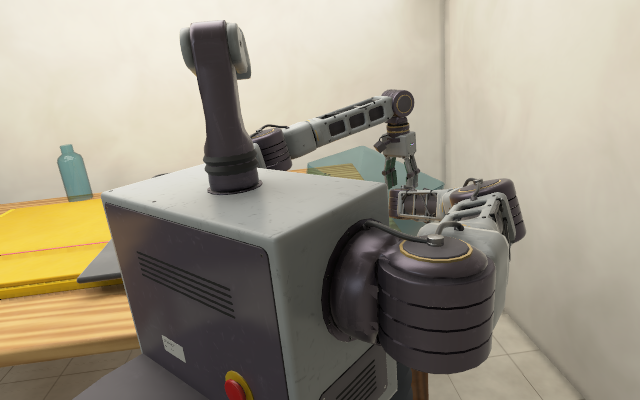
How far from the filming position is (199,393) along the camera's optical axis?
55.5cm

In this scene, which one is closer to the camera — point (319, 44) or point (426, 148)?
point (319, 44)

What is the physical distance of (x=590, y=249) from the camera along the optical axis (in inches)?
60.04

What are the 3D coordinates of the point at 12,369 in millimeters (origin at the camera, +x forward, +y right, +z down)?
(2196, -1561, 860)

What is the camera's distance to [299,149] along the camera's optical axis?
3.437 ft

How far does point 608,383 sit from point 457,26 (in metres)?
1.857

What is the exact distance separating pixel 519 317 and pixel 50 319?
76.94 inches

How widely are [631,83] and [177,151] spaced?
228.1cm

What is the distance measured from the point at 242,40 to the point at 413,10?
2.319 meters

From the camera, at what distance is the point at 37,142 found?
2.585 metres

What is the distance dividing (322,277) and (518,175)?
5.841 feet

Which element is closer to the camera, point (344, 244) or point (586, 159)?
point (344, 244)

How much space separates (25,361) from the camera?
1.068m

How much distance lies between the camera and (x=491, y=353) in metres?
1.960

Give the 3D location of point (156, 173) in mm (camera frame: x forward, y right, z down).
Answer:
(2704, -1022, -166)

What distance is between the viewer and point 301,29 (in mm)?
2527

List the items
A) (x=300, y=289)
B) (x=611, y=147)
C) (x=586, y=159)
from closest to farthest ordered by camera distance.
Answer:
(x=300, y=289), (x=611, y=147), (x=586, y=159)

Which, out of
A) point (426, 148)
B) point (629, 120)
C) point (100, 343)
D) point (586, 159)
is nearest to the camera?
point (100, 343)

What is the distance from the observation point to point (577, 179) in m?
1.549

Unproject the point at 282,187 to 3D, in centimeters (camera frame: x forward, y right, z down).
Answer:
(51.7, -4.5, -1.5)

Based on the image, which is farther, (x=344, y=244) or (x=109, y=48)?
(x=109, y=48)

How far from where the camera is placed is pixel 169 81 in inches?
100.33

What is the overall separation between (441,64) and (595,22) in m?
1.323
